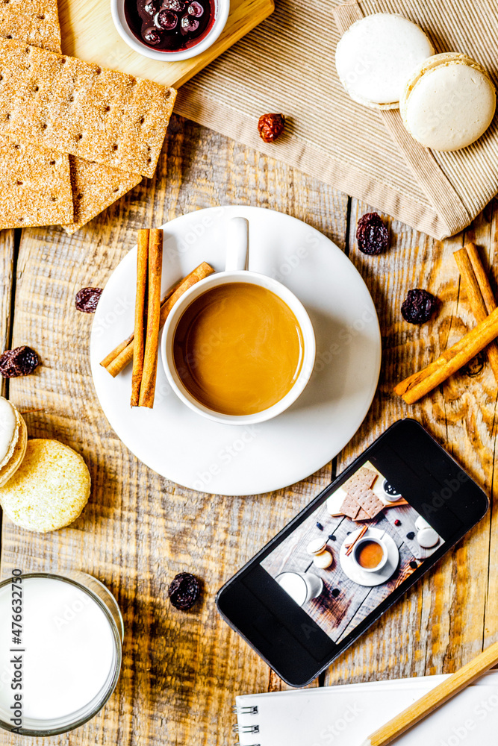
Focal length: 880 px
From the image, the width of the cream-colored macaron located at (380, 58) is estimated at 4.3 centimetres.
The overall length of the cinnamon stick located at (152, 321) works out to 7.9 centimetres.
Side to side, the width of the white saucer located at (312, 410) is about 13.1 centimetres.
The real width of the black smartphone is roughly 6.0 centimetres.
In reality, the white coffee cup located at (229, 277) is 6.3 centimetres wide.
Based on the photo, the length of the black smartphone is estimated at 12.8 centimetres.
